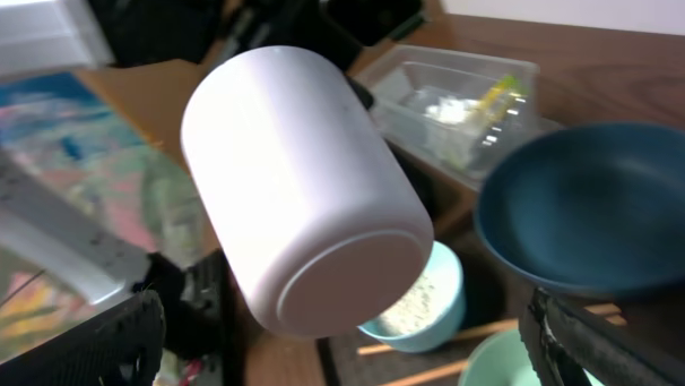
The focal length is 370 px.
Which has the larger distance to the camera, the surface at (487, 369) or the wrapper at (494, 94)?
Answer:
The wrapper at (494, 94), by depth.
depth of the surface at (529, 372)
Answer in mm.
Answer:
298 mm, roughly.
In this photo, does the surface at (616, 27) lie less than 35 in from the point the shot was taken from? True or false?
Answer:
true
